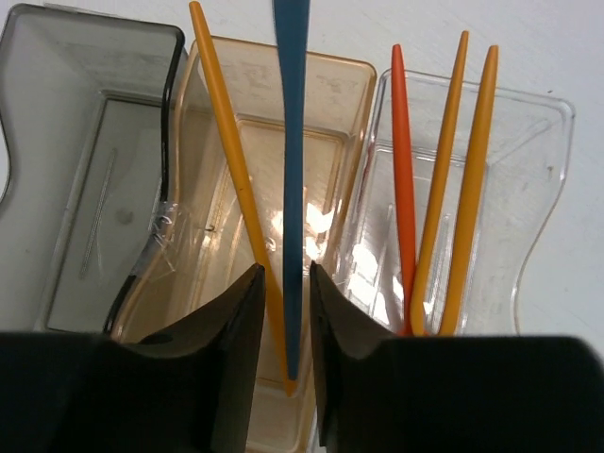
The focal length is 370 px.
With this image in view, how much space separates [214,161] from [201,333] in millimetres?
153

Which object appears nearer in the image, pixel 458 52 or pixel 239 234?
pixel 458 52

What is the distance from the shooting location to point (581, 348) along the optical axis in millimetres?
34

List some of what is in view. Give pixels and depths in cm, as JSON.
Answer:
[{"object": "red stick", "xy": [404, 171], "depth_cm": 16.1}, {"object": "amber bin", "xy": [334, 103], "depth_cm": 18.3}]

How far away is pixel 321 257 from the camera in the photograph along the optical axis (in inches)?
8.16

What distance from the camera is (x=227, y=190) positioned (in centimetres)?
21.5

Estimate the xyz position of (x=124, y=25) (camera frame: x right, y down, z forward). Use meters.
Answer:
(-0.079, -0.091, 0.161)

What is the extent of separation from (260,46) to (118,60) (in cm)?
7.8

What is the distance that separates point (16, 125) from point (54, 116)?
0.080ft

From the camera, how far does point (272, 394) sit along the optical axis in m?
0.197

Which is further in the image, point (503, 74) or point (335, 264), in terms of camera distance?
point (503, 74)

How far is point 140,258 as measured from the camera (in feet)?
0.528

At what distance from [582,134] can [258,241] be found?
0.661 feet

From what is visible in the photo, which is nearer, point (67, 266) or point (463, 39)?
point (463, 39)

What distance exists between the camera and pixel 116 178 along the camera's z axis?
0.217 m

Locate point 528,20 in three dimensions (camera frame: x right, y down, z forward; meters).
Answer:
(0.142, -0.132, 0.228)

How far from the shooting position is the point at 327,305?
100 mm

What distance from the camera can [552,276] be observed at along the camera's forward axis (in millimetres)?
204
